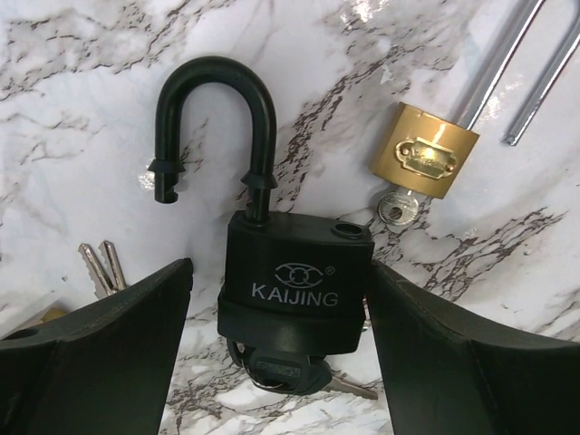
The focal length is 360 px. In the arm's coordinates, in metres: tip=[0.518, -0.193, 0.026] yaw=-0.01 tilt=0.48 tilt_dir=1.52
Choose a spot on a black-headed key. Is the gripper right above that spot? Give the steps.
Black-headed key: pixel (285, 370)
Spot straight below the gripper: (277, 266)
Error right in the picture ≈ 0.003 m
Error up in the picture ≈ -0.038 m
Picture right, in the arm's axes = (cos(yaw), sin(yaw)) = (cos(-0.01), sin(-0.01)) = (1.000, -0.010)
Picture up, in the arm's axes = (-sin(yaw), cos(yaw)) = (0.010, 1.000)
Move = error right × picture right + error up × picture up = 0.003 × (1.000, -0.010) + (-0.038) × (0.010, 1.000) = (0.003, -0.038) m
Goal = tip + move = (0.518, -0.193) + (0.003, -0.038) = (0.521, -0.231) m
Distance to move = √(0.003² + (-0.038)²) = 0.038 m
Lined up (within 0.02 m)? 0.038 ≥ 0.02, so no
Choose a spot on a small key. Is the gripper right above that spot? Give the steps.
Small key: pixel (398, 211)
Spot straight below the gripper: (277, 266)
Error right in the picture ≈ 0.049 m
Error up in the picture ≈ 0.023 m
Picture right, in the arm's axes = (cos(yaw), sin(yaw)) = (cos(-0.01), sin(-0.01)) = (1.000, -0.010)
Picture up, in the arm's axes = (-sin(yaw), cos(yaw)) = (0.010, 1.000)
Move = error right × picture right + error up × picture up = 0.049 × (1.000, -0.010) + 0.023 × (0.010, 1.000) = (0.049, 0.023) m
Goal = tip + move = (0.518, -0.193) + (0.049, 0.023) = (0.567, -0.170) m
Distance to move = √(0.049² + 0.023²) = 0.054 m
Lined up (within 0.02 m)? 0.054 ≥ 0.02, so no
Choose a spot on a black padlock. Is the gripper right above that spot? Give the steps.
Black padlock: pixel (294, 273)
Spot straight below the gripper: (277, 266)
Error right in the picture ≈ 0.007 m
Error up in the picture ≈ 0.010 m
Picture right, in the arm's axes = (cos(yaw), sin(yaw)) = (cos(-0.01), sin(-0.01)) = (1.000, -0.010)
Picture up, in the arm's axes = (-sin(yaw), cos(yaw)) = (0.010, 1.000)
Move = error right × picture right + error up × picture up = 0.007 × (1.000, -0.010) + 0.010 × (0.010, 1.000) = (0.007, 0.010) m
Goal = tip + move = (0.518, -0.193) + (0.007, 0.010) = (0.525, -0.183) m
Distance to move = √(0.007² + 0.010²) = 0.012 m
Lined up (within 0.02 m)? 0.012 < 0.02, so yes
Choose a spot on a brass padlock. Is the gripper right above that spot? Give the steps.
Brass padlock: pixel (423, 149)
Spot straight below the gripper: (277, 266)
Error right in the picture ≈ 0.051 m
Error up in the picture ≈ 0.051 m
Picture right, in the arm's axes = (cos(yaw), sin(yaw)) = (cos(-0.01), sin(-0.01)) = (1.000, -0.010)
Picture up, in the arm's axes = (-sin(yaw), cos(yaw)) = (0.010, 1.000)
Move = error right × picture right + error up × picture up = 0.051 × (1.000, -0.010) + 0.051 × (0.010, 1.000) = (0.052, 0.050) m
Goal = tip + move = (0.518, -0.193) + (0.052, 0.050) = (0.570, -0.143) m
Distance to move = √(0.052² + 0.050²) = 0.072 m
Lined up (within 0.02 m)? 0.072 ≥ 0.02, so no
